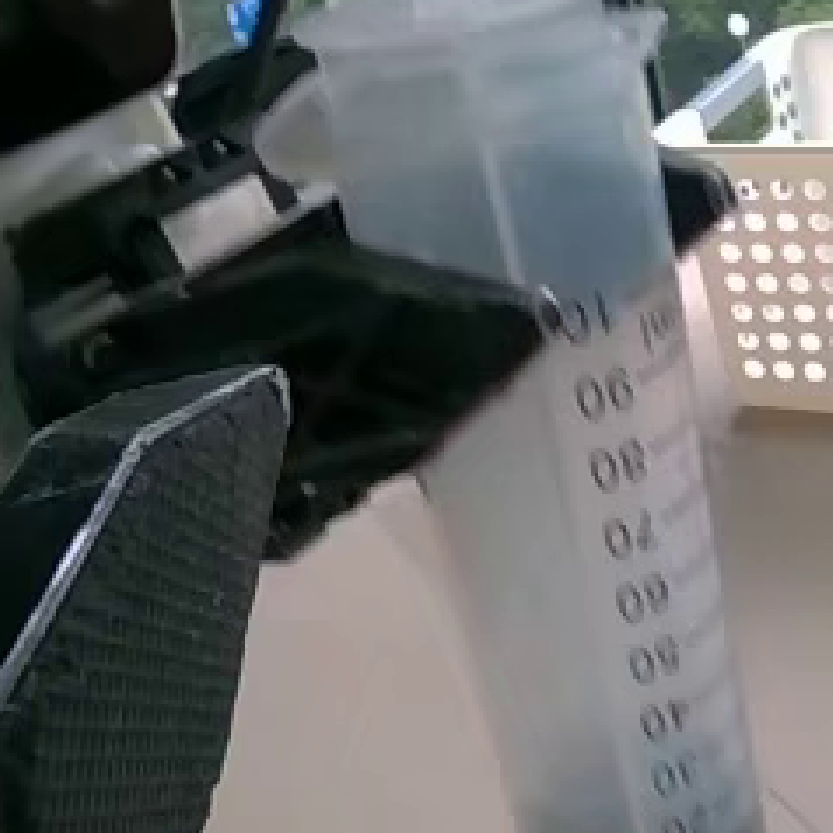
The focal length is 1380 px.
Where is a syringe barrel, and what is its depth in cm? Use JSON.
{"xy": [498, 159], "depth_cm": 18.9}
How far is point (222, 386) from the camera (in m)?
0.094
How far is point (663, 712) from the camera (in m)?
0.230
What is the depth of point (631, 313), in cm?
20.3
